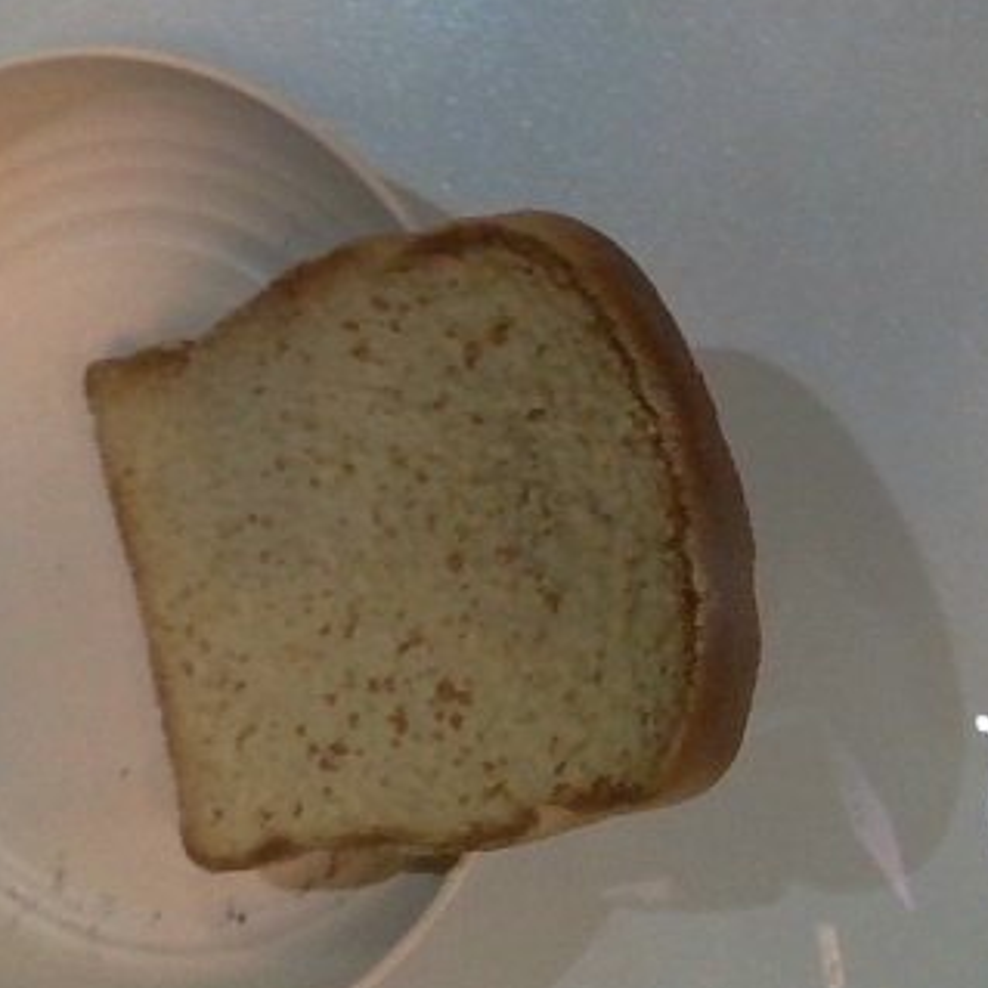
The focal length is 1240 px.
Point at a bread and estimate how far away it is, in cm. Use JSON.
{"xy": [428, 497], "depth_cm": 21.2}
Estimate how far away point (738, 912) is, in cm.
24.6
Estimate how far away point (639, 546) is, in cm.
18.4
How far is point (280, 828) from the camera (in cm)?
24.7
